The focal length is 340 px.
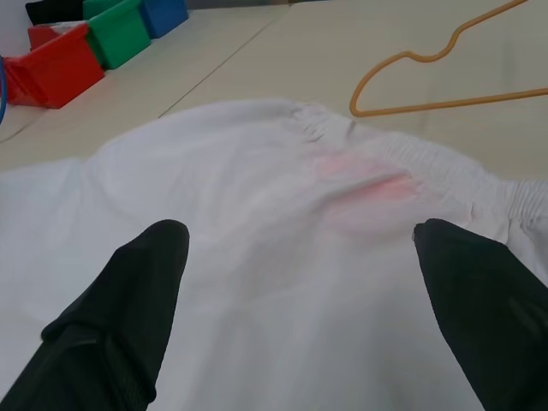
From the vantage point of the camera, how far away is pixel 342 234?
0.20 meters

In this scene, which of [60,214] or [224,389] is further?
[60,214]

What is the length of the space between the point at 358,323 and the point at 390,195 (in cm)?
8.0

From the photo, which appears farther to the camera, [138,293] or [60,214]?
[60,214]

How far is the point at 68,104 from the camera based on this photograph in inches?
18.76

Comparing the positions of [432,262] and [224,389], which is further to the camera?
[224,389]

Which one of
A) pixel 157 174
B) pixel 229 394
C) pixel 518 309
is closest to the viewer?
pixel 518 309

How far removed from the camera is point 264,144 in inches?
10.33

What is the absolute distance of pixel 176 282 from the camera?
89 millimetres

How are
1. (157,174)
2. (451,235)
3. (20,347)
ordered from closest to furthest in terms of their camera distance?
1. (451,235)
2. (20,347)
3. (157,174)

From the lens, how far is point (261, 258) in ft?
0.66

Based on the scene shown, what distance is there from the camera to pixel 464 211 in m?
0.19

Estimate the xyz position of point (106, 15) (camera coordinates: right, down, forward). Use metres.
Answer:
(-0.261, -0.299, 0.517)

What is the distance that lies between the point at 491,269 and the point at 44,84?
0.56 m

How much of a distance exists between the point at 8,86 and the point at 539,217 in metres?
0.60

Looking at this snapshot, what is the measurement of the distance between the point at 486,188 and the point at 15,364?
0.28 meters

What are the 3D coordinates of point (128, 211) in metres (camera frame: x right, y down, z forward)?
(-0.110, 0.003, 0.253)

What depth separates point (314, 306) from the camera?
6.99 inches

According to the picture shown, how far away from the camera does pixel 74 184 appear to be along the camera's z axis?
0.995 ft

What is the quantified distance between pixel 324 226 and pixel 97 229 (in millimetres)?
170

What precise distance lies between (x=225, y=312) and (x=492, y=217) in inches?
6.15

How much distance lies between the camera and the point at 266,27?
1.722 feet

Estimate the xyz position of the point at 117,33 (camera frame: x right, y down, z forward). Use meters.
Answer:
(-0.254, -0.283, 0.542)
